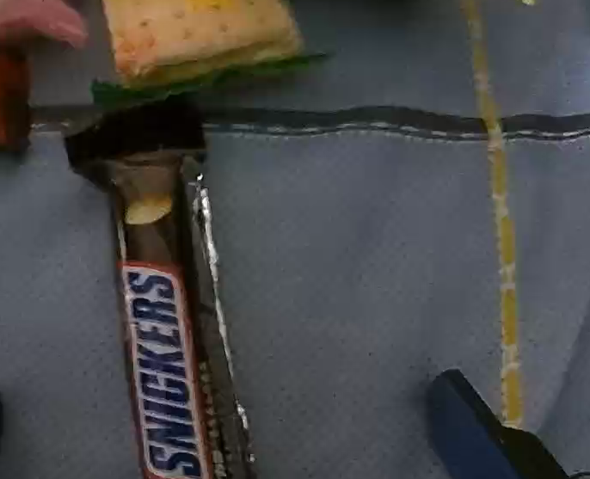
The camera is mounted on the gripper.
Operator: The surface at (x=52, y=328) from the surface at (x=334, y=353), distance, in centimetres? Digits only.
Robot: 7.1
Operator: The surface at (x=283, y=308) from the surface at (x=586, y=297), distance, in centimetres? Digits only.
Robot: 9.5
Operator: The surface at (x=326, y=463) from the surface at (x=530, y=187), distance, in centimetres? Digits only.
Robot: 10.1
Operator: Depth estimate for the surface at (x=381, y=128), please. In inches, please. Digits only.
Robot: 6.0
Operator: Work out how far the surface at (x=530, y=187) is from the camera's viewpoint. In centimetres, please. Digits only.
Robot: 15.5
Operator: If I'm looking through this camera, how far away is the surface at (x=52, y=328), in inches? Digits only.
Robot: 4.8
